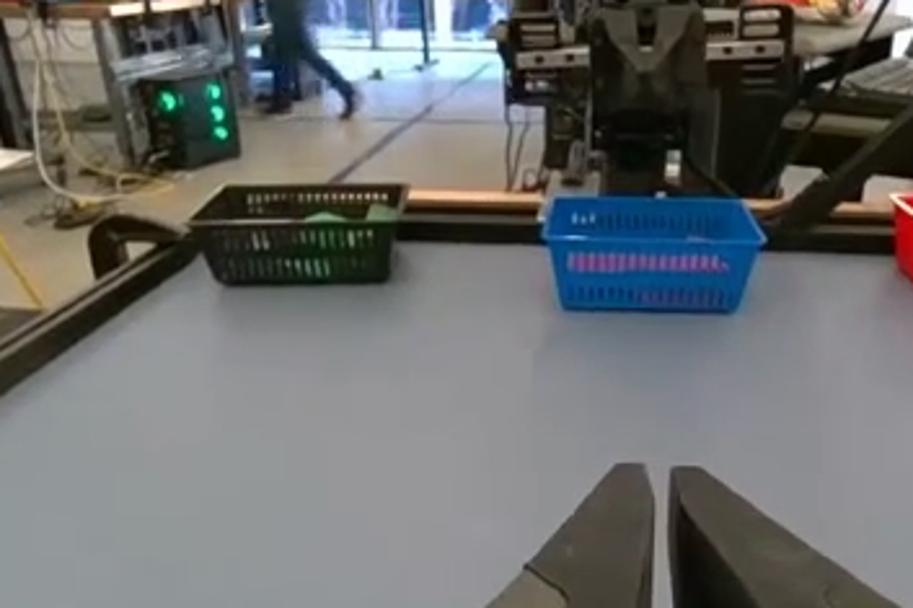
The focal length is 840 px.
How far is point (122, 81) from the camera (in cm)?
430.0
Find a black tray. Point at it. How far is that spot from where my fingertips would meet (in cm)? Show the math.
Where the fingertips would meet: at (658, 514), depth ≈ 11.0 cm
Black tray: at (298, 231), depth ≈ 61.2 cm
Forward = object depth − fingertip depth = 61.2 − 11.0 = 50.2 cm
Right of the fingertips ≈ -21.7 cm
Down from the fingertips ≈ -11.9 cm
Straight-line distance = √(forward² + right² + down²) = √(50.2² + (-21.7)² + (-11.9)²) = 56.0 cm
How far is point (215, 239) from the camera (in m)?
0.608
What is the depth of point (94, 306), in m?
0.566
